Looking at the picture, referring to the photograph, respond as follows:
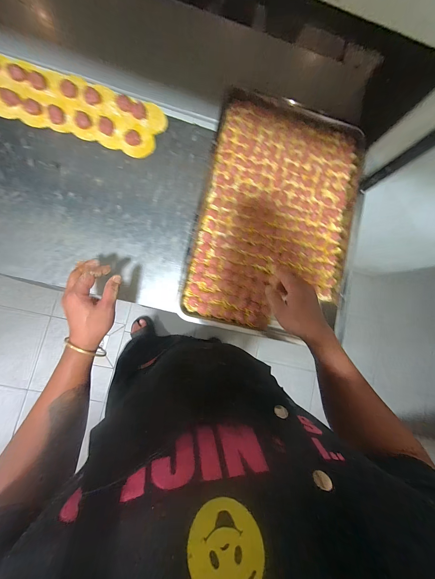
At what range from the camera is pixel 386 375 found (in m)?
1.637

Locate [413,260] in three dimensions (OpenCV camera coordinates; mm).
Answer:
(1090, -159, 1249)

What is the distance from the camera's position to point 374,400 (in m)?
0.359

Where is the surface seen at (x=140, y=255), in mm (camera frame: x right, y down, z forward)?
(-182, -80, 532)

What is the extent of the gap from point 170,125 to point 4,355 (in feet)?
4.794

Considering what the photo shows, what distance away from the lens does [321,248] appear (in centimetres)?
56.2

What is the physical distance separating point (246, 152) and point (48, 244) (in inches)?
20.14

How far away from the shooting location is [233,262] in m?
0.531

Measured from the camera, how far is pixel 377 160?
1.822 feet

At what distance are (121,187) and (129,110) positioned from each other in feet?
0.640

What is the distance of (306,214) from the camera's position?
1.853 feet

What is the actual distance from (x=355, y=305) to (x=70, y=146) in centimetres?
181.4

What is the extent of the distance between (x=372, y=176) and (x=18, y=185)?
855 millimetres

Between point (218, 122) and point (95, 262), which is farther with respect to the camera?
point (218, 122)

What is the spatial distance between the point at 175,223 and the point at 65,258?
26.2cm

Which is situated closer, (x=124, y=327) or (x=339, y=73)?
(x=339, y=73)

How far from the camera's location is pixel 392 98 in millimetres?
496

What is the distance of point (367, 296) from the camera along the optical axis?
1.562 metres

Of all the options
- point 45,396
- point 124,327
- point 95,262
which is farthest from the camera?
point 124,327

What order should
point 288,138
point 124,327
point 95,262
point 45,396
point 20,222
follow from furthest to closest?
point 124,327 → point 288,138 → point 20,222 → point 95,262 → point 45,396

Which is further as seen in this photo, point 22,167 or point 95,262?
point 22,167

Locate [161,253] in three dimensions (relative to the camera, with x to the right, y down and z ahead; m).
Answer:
(-0.135, -0.086, 0.542)

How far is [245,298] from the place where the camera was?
52.2cm
